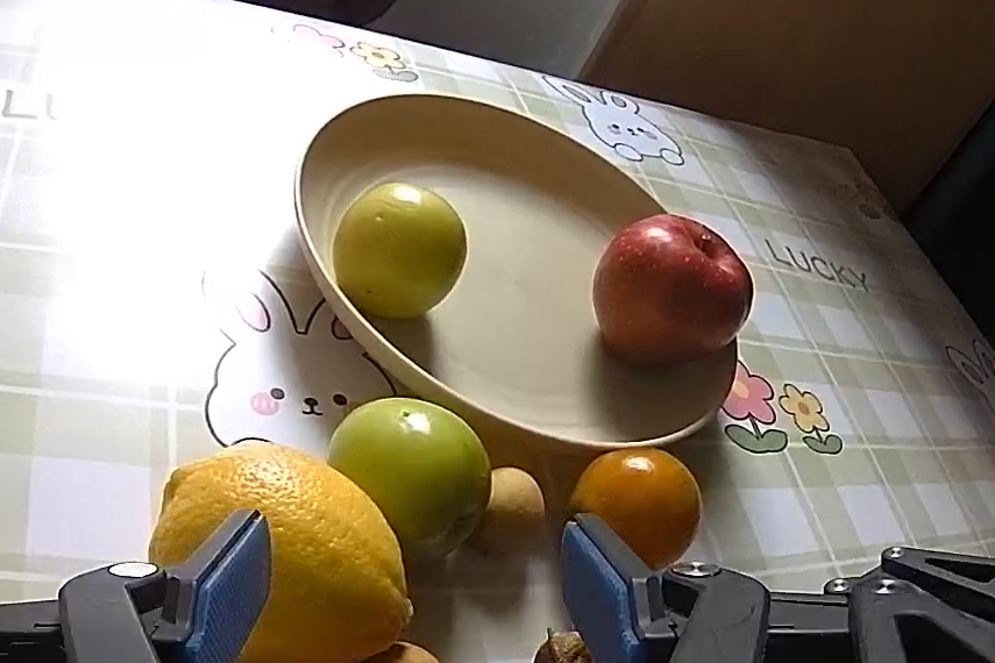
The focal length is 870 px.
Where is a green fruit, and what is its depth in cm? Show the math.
Position in the image: (410, 489)
Endpoints: (366, 403), (471, 533)
Span in pixels = sqrt((471 - 366)^2 + (533 - 403)^2) = 167 px
Actual span: about 4.7 cm
Distance = focal length * actual span / span in pixels = 870 * 4.7 / 167 = 24.5 cm
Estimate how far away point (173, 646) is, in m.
0.10
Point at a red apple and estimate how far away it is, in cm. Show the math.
Position in the image: (672, 291)
Endpoints: (657, 215), (686, 362)
Span in pixels = sqrt((686 - 657)^2 + (362 - 215)^2) = 150 px
Actual span: about 5.8 cm
Distance = focal length * actual span / span in pixels = 870 * 5.8 / 150 = 33.6 cm
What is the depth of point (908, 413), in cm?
42.6
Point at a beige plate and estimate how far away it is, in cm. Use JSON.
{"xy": [549, 285], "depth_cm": 36.8}
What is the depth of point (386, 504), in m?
0.23
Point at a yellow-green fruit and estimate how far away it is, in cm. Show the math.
Position in the image: (400, 250)
Endpoints: (350, 300), (445, 200)
Span in pixels = sqrt((445 - 350)^2 + (300 - 200)^2) = 138 px
Actual span: about 4.8 cm
Distance = focal length * actual span / span in pixels = 870 * 4.8 / 138 = 30.3 cm
